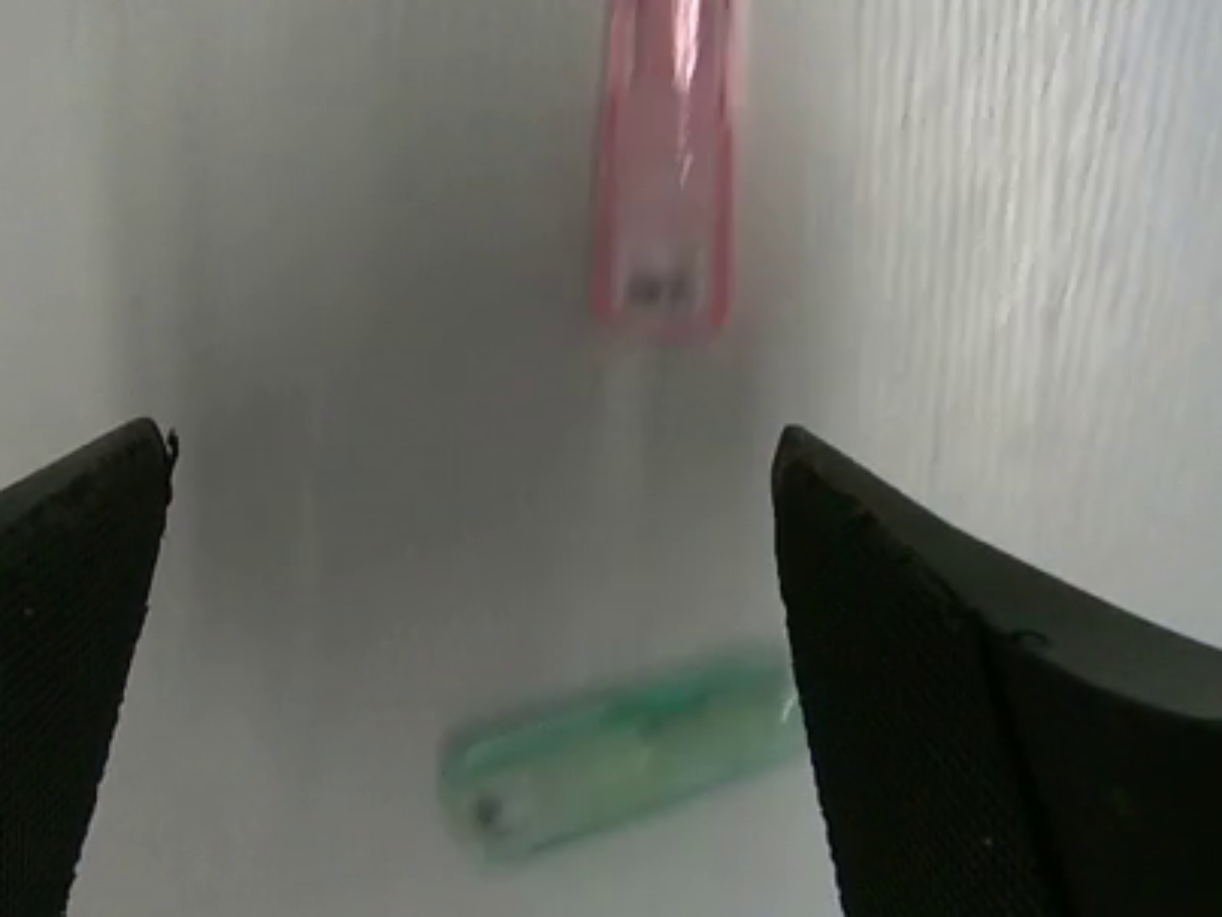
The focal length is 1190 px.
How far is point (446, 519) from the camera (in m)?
0.255
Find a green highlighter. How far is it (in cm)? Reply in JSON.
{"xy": [564, 770], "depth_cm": 24.6}
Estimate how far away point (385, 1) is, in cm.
23.8
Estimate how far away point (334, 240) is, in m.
0.249
